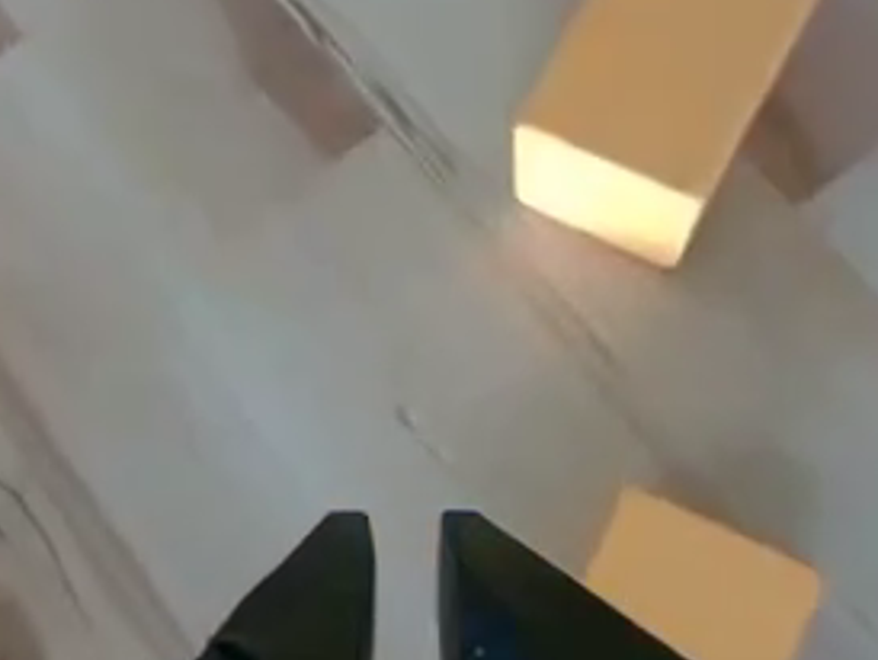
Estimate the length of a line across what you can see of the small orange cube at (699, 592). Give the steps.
Physical span ≈ 3.1 cm
Opposite edges: (599, 544), (801, 641)
Apparent span = √((801 - 599)² + (641 - 544)²) = 224 px
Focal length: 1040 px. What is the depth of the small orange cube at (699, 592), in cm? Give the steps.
Distance = focal length × physical span / apparent span = 1040 × 3.1 / 224 = 14.4 cm
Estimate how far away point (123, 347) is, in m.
0.190
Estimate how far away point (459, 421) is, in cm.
17.5
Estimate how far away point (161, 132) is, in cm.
19.8
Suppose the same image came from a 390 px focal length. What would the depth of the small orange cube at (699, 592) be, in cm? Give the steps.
Distance = focal length × physical span / apparent span = 390 × 3.1 / 224 = 5.4 cm
